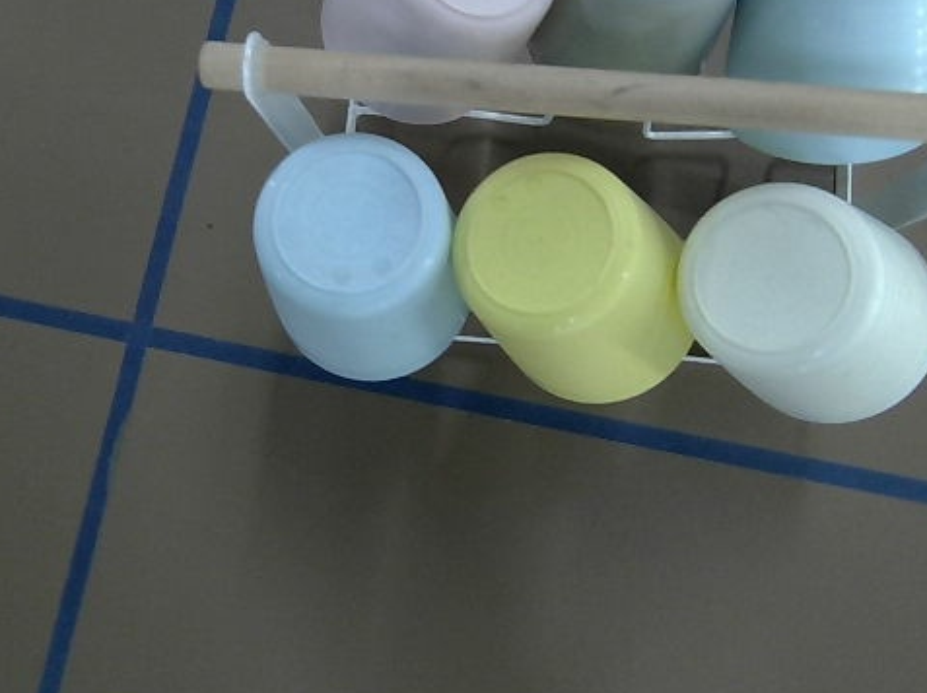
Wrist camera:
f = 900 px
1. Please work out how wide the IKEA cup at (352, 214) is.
5 cm
